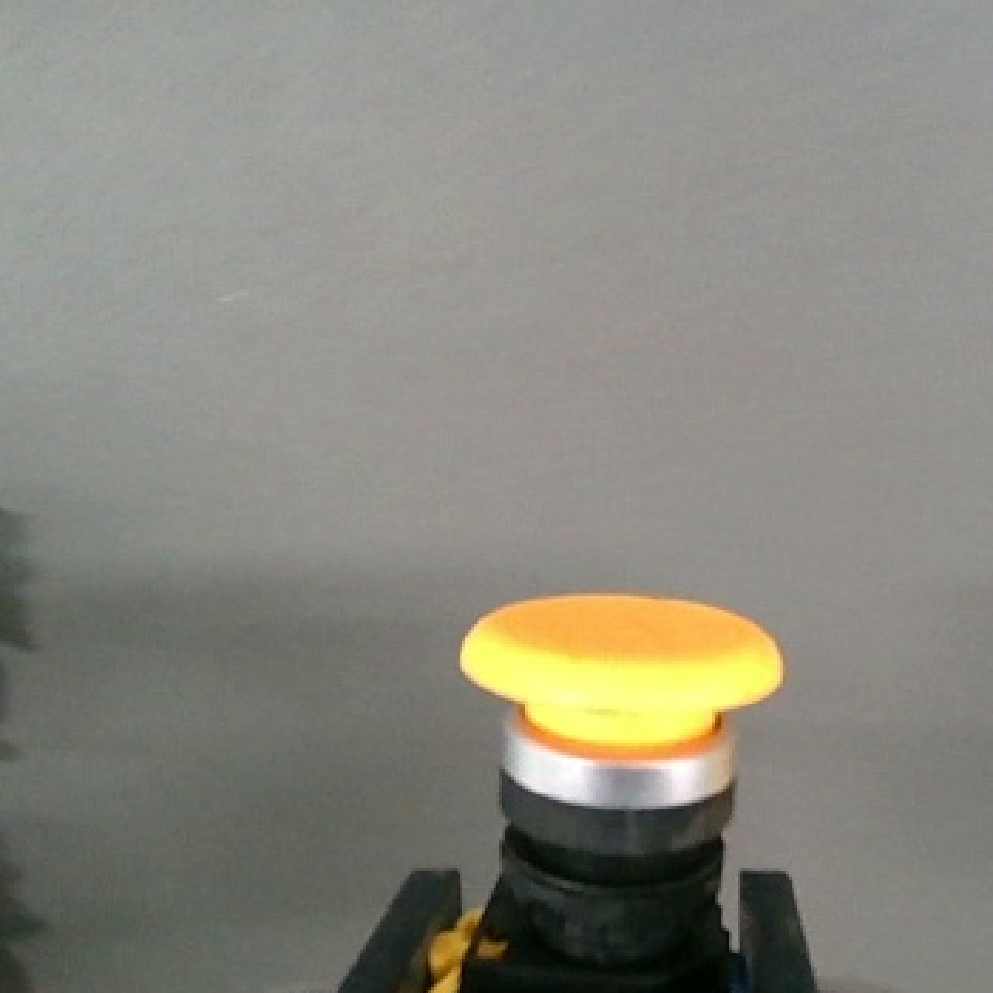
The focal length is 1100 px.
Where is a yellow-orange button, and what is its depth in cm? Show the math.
Position in the image: (628, 670)
Edge pixels: (460, 654), (777, 686)
Size in pixels = √((777 - 460)² + (686 - 654)²) = 319 px
True size ≈ 4.0 cm
Depth = focal length × true size / size in pixels = 1100 × 4.0 / 319 = 13.8 cm
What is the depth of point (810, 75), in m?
0.262
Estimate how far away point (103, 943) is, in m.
0.338
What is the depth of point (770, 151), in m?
0.267
